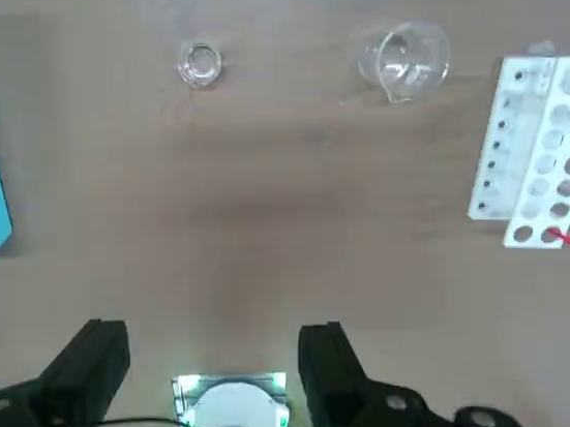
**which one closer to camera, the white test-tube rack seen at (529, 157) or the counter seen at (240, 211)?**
Going with the white test-tube rack.

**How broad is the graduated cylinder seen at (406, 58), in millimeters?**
108 mm, roughly.

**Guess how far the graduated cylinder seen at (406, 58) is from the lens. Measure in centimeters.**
50.4 cm from the camera.

